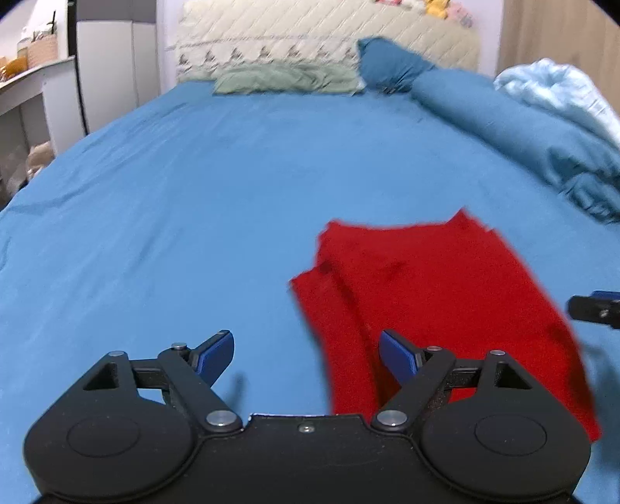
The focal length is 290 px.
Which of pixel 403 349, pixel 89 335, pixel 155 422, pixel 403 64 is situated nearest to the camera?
pixel 155 422

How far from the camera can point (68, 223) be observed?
0.294 m

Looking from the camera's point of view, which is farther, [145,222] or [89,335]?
[145,222]

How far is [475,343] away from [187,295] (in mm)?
221

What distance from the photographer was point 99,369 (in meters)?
0.076

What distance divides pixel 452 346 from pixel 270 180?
0.310 metres

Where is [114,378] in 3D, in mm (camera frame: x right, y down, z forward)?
(-67, 38, 79)

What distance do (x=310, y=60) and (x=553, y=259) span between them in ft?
5.098

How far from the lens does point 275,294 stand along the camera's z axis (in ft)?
0.752

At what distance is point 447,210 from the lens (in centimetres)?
36.0

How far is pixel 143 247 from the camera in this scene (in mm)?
265

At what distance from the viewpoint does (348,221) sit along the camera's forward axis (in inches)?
12.34

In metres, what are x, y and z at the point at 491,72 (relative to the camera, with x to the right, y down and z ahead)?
(1.133, -1.210, 1.170)

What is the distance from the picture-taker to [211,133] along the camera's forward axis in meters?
0.558

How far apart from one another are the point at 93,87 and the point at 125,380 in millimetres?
1347

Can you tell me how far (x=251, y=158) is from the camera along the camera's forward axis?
44.3 cm

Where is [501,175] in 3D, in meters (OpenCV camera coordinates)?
(0.427, -0.209, 0.501)

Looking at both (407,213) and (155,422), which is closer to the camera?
(155,422)

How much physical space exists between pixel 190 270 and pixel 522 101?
3.096 ft

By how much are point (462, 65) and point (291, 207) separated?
1.829 meters

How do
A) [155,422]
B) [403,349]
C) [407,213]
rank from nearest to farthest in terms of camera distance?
[155,422] → [403,349] → [407,213]

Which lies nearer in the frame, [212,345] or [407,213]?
[212,345]

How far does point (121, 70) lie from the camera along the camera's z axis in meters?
0.926
